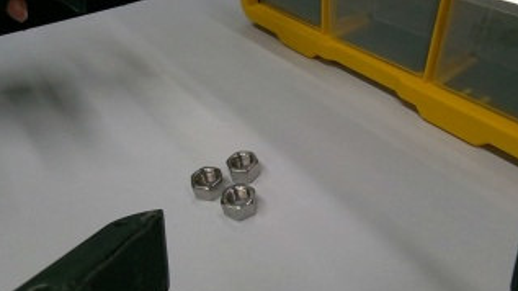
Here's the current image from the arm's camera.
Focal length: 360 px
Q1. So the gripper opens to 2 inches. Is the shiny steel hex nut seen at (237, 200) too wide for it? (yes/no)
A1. No

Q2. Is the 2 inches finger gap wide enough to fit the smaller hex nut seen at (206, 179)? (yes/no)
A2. Yes

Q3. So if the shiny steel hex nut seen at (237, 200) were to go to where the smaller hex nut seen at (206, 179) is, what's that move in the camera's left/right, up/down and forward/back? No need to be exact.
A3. Left 1 inch, up 1 inch, forward 0 inches

